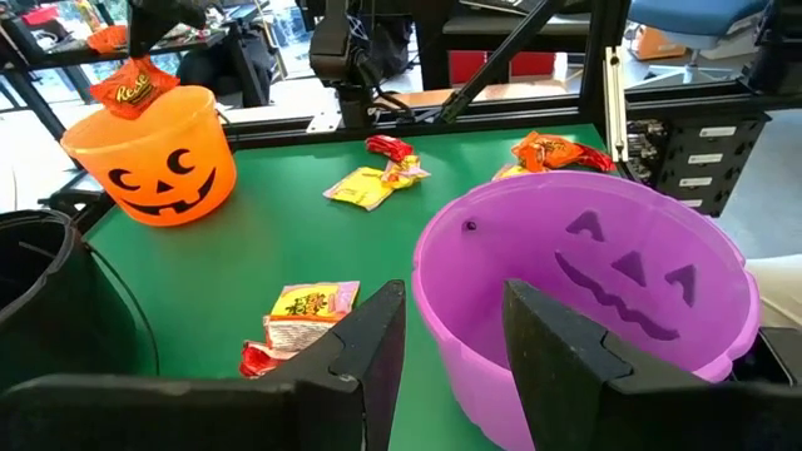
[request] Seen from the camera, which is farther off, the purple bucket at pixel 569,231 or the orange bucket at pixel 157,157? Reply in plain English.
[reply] Ranking the purple bucket at pixel 569,231 and the orange bucket at pixel 157,157 by depth, the farther comes out as the orange bucket.
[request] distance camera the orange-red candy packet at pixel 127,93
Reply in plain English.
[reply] The orange-red candy packet at pixel 127,93 appears at a camera distance of 44.1 cm.
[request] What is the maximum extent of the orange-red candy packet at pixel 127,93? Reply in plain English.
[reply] At full length, the orange-red candy packet at pixel 127,93 measures close to 7.0 cm.
